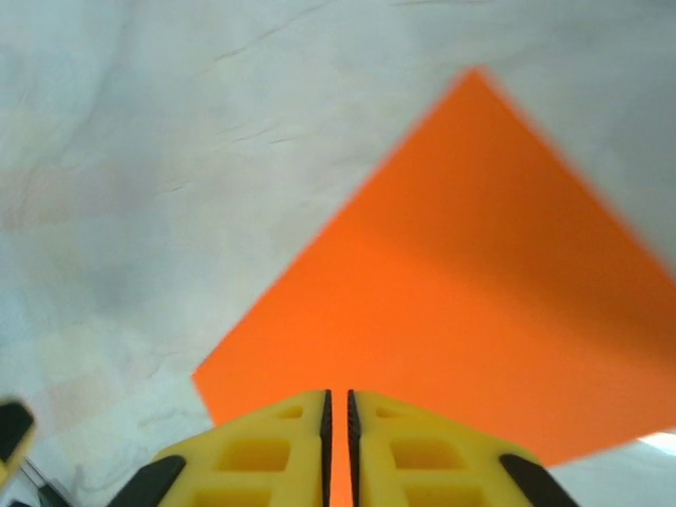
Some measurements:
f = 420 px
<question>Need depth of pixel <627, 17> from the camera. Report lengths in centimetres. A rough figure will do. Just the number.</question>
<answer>9</answer>
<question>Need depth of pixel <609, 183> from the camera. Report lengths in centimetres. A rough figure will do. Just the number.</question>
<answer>9</answer>
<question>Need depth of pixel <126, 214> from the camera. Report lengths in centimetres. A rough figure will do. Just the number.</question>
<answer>23</answer>
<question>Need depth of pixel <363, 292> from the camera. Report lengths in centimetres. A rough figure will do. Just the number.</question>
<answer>14</answer>
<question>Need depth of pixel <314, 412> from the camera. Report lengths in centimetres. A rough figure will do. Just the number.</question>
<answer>8</answer>
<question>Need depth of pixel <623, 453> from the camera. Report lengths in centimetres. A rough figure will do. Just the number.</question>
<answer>10</answer>
